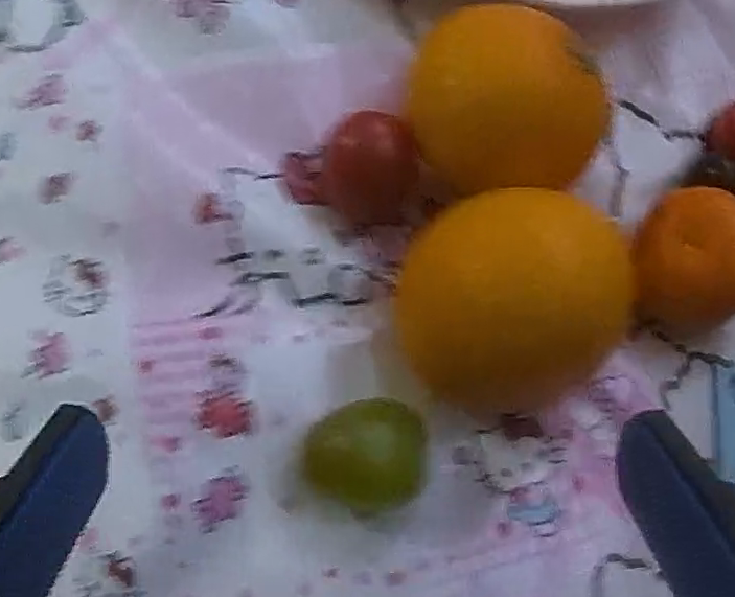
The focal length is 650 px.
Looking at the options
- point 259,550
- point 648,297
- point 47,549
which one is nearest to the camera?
point 47,549

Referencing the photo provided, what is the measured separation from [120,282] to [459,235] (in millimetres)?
95

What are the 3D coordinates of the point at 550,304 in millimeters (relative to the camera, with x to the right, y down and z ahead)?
(41, 2, 142)

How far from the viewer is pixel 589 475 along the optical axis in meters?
0.169

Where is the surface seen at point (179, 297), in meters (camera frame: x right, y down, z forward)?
(-0.052, 0.000, 0.174)

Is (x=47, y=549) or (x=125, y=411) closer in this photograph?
(x=47, y=549)

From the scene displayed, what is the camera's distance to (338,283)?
0.183 metres

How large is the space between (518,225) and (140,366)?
105mm

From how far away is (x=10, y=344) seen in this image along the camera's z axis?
161 mm

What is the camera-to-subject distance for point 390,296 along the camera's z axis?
0.186 m

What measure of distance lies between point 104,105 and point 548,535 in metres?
0.180

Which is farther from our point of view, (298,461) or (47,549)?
(298,461)

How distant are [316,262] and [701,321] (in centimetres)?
11.6

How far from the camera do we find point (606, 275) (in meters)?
0.147

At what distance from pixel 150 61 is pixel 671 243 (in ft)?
0.572

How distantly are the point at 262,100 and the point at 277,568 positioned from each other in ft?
0.456

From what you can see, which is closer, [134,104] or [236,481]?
[236,481]

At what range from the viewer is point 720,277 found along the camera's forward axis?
0.167 meters

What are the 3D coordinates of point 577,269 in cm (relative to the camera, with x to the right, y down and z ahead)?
(4.8, -0.6, 14.3)

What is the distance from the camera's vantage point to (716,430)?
173 millimetres

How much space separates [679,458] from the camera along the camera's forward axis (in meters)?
0.091

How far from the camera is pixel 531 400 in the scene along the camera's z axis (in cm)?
15.6

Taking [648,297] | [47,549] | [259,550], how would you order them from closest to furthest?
[47,549] < [259,550] < [648,297]
